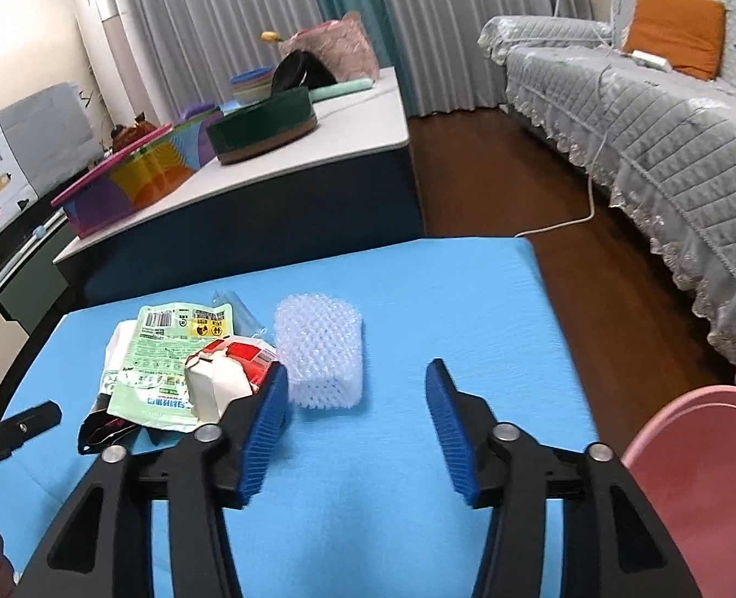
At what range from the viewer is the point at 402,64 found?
64.22 inches

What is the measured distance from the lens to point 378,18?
4.654 feet

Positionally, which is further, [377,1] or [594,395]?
[377,1]

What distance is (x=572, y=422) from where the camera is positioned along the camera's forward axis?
15.5 centimetres

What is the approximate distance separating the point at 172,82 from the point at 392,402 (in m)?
2.488

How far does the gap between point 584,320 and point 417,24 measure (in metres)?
1.873

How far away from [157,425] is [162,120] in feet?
6.836

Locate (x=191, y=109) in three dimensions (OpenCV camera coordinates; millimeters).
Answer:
(-464, -501, 695)

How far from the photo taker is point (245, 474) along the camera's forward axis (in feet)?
0.223

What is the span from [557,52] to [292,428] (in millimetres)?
1399

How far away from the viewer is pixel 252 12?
1.391m

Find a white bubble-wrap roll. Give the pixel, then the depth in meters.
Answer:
(321,353), 0.198 meters

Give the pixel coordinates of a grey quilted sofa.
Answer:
(656, 149)

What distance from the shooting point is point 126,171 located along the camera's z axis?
313 mm

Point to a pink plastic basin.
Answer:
(711, 482)

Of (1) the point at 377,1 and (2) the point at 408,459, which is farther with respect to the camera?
(1) the point at 377,1

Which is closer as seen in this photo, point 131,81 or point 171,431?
point 171,431

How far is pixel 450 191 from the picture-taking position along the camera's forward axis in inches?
42.20

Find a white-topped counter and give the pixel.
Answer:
[356,116]

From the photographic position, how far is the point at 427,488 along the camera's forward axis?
0.507 feet

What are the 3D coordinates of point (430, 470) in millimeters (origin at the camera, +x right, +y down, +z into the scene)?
(34, 92, 162)
